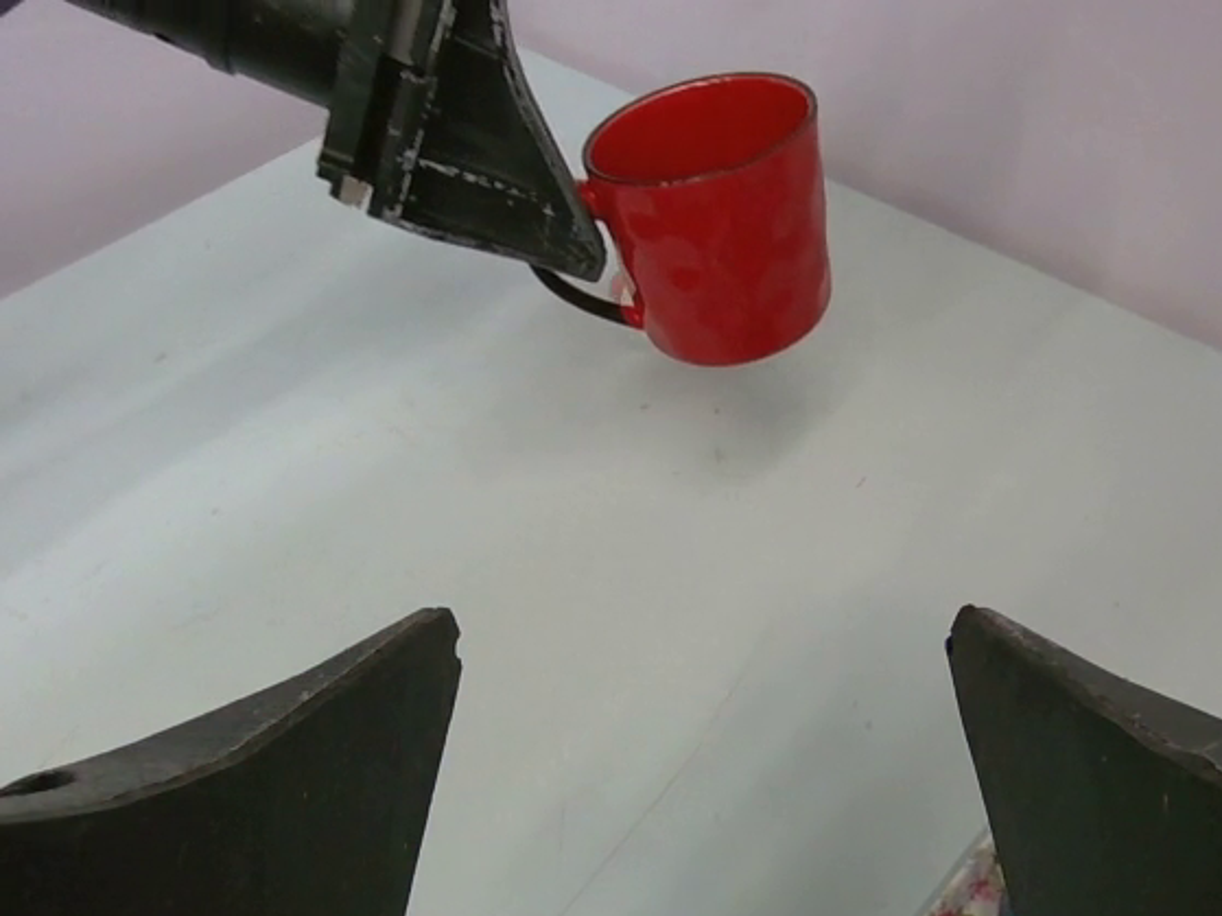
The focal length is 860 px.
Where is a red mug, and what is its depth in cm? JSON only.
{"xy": [707, 186], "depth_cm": 28.9}
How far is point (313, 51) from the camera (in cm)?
26.0
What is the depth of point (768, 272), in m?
0.319
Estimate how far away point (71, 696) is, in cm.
45.7
